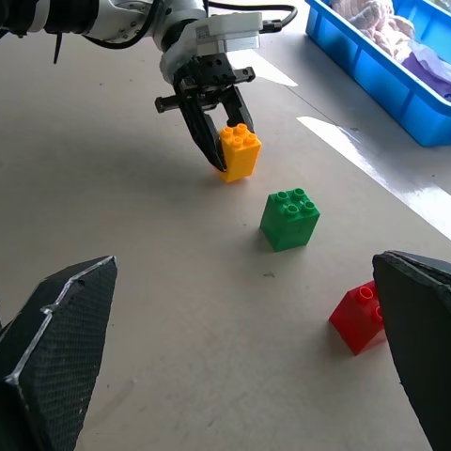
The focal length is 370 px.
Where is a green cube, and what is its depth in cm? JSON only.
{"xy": [291, 215], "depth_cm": 27.6}
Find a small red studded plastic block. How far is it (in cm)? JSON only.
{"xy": [356, 317], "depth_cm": 23.5}
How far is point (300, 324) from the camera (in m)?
0.254
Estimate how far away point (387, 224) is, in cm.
33.1
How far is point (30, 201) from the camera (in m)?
0.305
